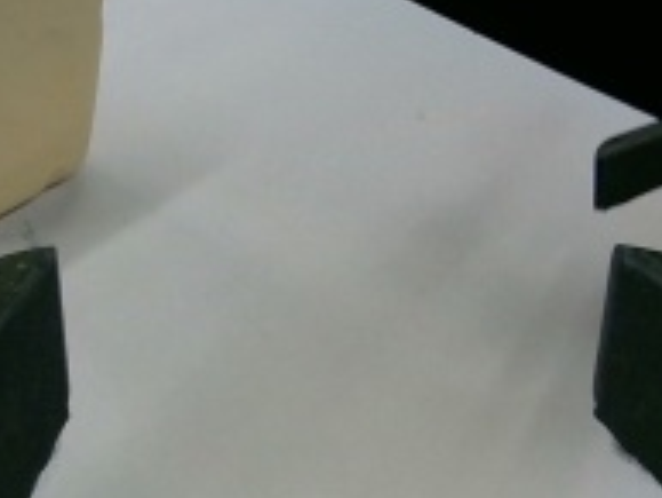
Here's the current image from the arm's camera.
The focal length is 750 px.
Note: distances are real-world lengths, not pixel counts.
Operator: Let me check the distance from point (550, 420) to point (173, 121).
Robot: 8.6 inches
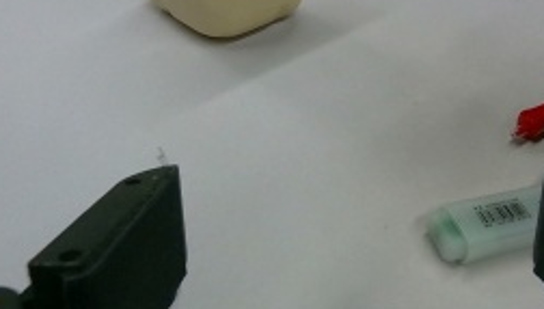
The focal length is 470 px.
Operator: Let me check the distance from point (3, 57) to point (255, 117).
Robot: 5.5 inches
